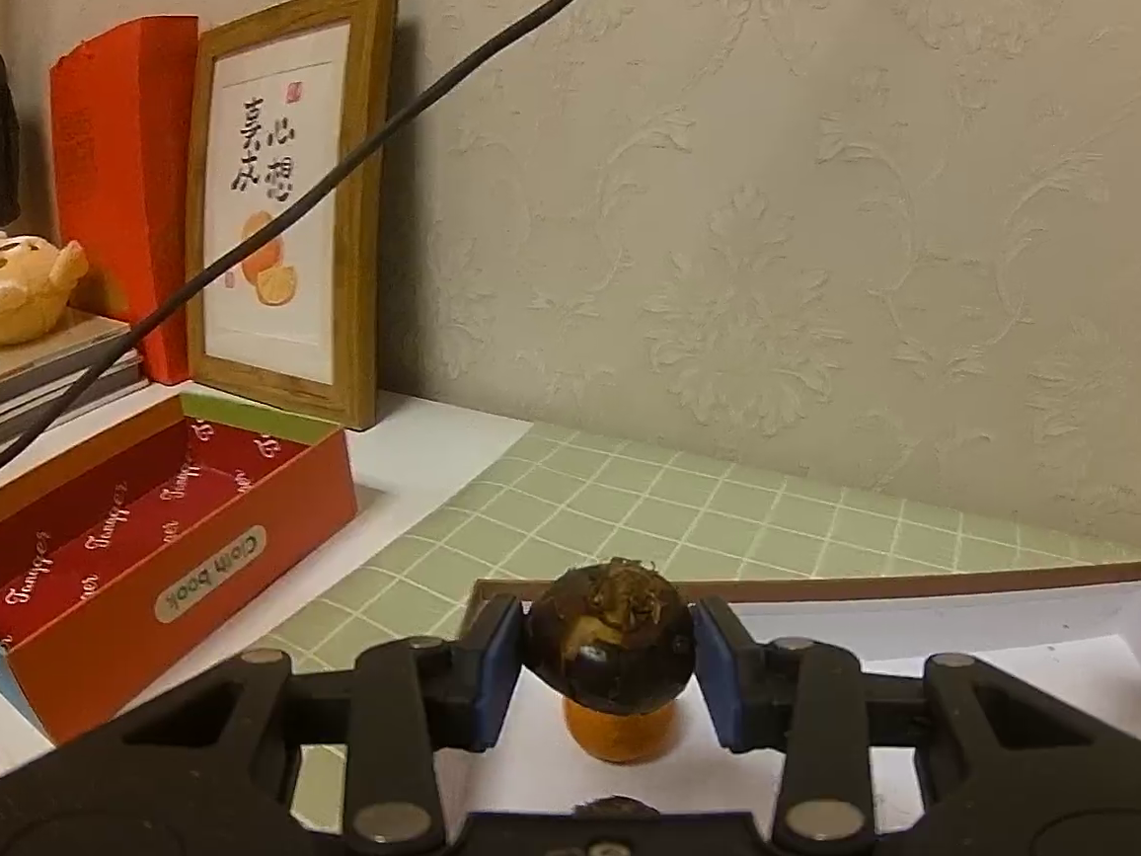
Between the dark brown round fruit at pixel column 609, row 633 and the red box at pixel column 83, row 558, the one that comes first in depth is the dark brown round fruit.
The real-world width of the dark brown round fruit at pixel column 609, row 633 is close to 34 mm.
